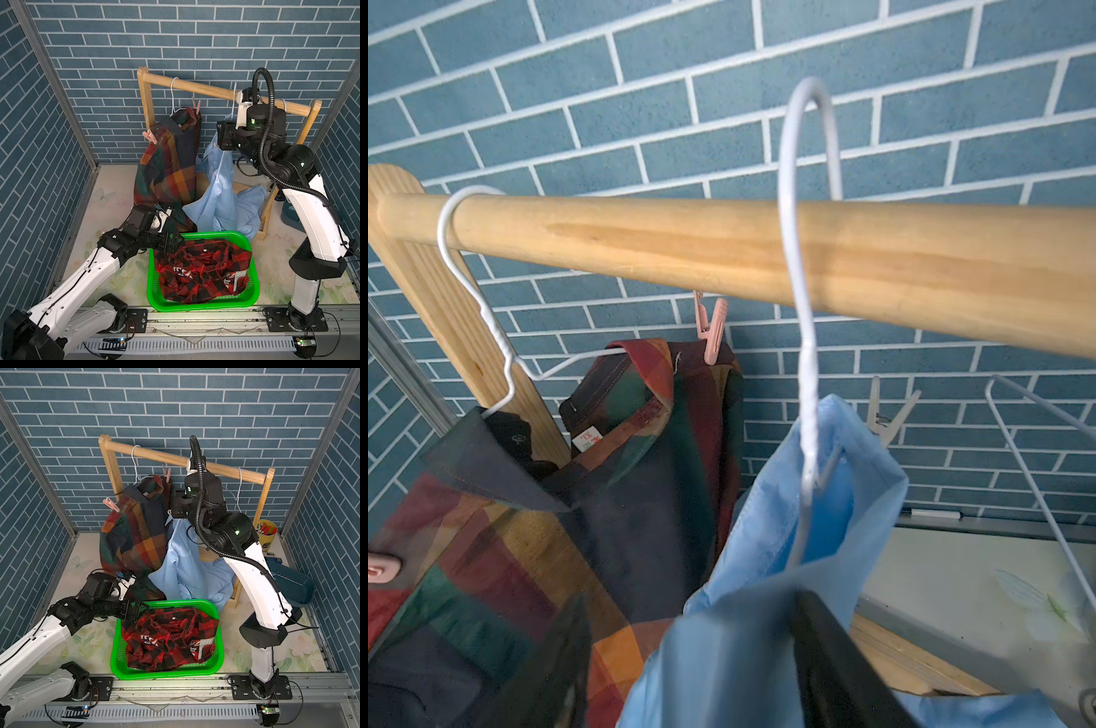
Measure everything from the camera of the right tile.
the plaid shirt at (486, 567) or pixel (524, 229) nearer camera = pixel (524, 229)
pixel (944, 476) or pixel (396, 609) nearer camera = pixel (396, 609)
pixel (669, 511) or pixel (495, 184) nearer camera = pixel (669, 511)
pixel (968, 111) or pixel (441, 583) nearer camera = pixel (441, 583)
